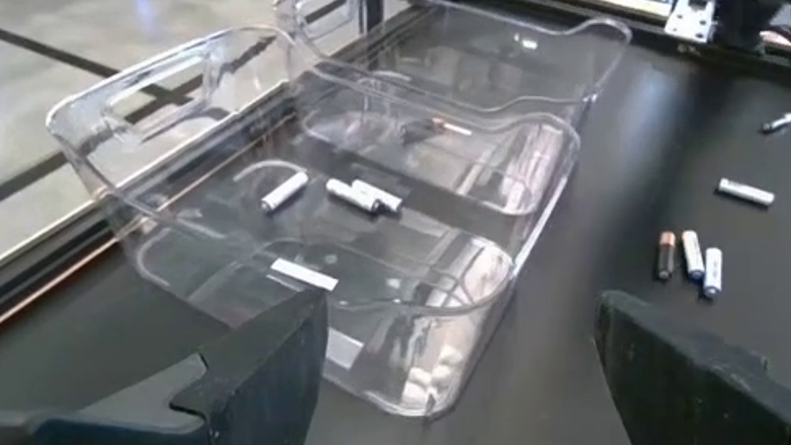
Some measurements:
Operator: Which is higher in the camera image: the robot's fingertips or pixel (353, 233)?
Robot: Pixel (353, 233) is higher in the camera image.
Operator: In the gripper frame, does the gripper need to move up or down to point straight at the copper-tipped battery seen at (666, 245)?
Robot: Move down.
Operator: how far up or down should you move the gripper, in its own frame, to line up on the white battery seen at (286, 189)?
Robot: Go 0.050 m down.
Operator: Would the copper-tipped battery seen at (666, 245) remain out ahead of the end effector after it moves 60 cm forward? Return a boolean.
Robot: false
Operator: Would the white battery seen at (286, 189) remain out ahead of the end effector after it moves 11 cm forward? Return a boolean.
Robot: true
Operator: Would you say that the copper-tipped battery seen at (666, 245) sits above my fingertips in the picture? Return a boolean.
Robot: True.
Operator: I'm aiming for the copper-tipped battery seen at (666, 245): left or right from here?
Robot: From what I can see, right.
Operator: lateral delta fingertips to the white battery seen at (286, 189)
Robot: About 0.104 m left, I think.
